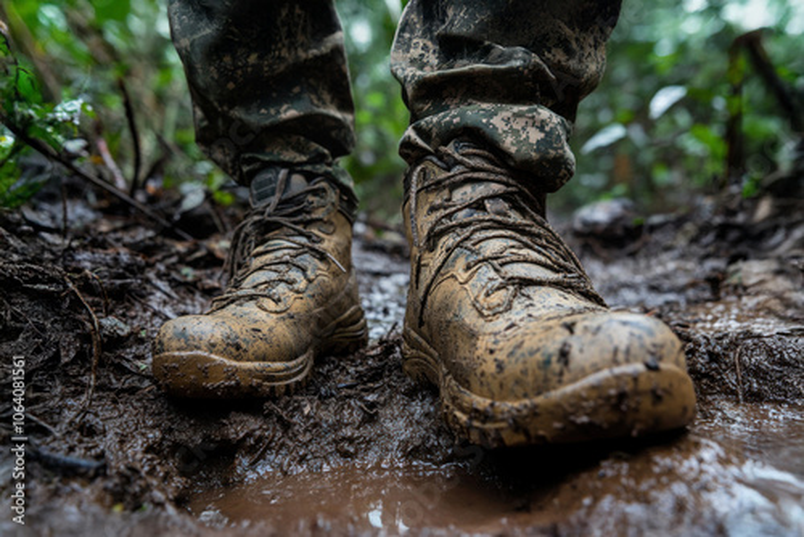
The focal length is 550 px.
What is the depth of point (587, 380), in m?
0.318
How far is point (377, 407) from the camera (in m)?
0.481
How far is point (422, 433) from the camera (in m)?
0.446
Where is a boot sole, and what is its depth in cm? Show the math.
Position in the image: (563, 404)
Endpoints: (406, 372), (692, 410)
Size in the image = √((692 - 406)² + (410 - 372)²) = 289 px
Physical size ≈ 16.9 cm
Depth = focal length · physical size / size in the image = 550 · 16.9 / 289 = 32.2 cm
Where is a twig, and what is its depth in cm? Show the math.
Position in the image: (94, 352)
Endpoints: (68, 277), (86, 410)
Size in the image = √((86 - 68)² + (410 - 277)²) = 134 px
Physical size ≈ 11.4 cm
Depth = focal length · physical size / size in the image = 550 · 11.4 / 134 = 46.8 cm
